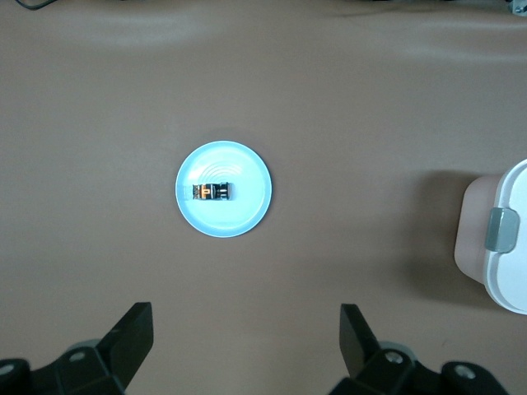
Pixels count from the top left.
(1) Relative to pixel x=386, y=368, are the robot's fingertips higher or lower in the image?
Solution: The robot's fingertips are higher in the image.
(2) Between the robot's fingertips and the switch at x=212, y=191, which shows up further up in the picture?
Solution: In the picture, the switch at x=212, y=191 appears further up.
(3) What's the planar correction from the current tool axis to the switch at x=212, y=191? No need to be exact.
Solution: 9 cm to the left and 4 cm up in the tool frame.
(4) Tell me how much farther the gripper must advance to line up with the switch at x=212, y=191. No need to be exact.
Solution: 44 cm forward.
